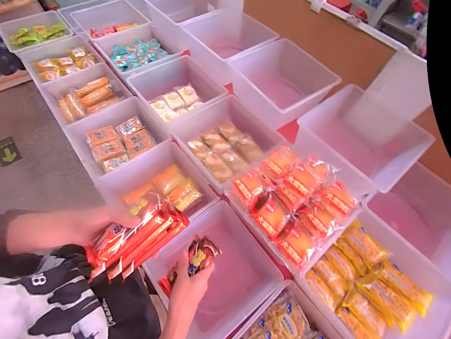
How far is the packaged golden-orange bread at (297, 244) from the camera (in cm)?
51.6
